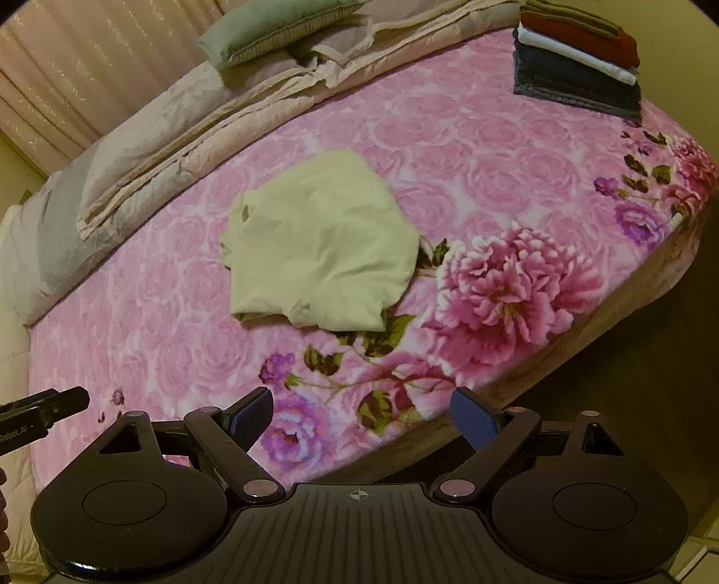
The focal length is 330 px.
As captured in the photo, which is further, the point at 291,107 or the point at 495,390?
the point at 291,107

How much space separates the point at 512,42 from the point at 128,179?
1172 mm

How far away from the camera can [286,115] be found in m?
0.72

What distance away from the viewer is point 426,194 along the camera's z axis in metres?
0.51

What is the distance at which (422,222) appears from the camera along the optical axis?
0.49m

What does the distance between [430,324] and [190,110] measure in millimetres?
765

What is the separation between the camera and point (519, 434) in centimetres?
7.4

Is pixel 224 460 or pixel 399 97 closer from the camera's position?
pixel 224 460

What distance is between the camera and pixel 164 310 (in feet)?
1.96

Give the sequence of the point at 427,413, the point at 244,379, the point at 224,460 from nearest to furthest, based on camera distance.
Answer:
1. the point at 224,460
2. the point at 427,413
3. the point at 244,379

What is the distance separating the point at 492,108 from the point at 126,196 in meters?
0.92

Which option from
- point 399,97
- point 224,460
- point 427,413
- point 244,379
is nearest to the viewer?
point 224,460

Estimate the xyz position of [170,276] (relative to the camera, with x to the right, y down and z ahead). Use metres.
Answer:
(-0.383, -0.063, 0.636)

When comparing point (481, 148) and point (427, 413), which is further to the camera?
point (481, 148)

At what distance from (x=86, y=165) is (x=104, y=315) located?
54.7 centimetres

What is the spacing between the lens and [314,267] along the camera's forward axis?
0.50 meters

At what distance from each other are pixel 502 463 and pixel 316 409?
37.3cm

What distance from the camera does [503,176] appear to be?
0.48 meters

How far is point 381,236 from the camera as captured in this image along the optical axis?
18.90 inches

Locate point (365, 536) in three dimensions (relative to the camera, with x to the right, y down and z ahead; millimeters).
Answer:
(2, 37, 44)

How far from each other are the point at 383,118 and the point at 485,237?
395 millimetres

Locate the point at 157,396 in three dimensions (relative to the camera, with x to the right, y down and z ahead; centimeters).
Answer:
(-34.5, 16.1, 51.0)

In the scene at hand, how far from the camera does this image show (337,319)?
0.45 meters
